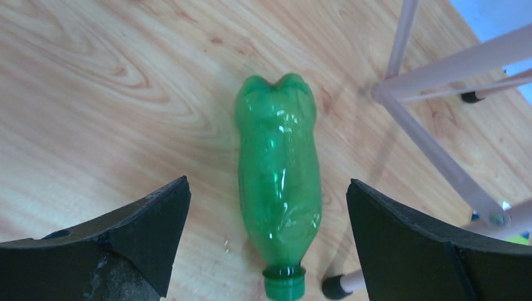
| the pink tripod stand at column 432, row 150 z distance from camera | 178 mm. |
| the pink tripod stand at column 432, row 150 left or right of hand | Right. |
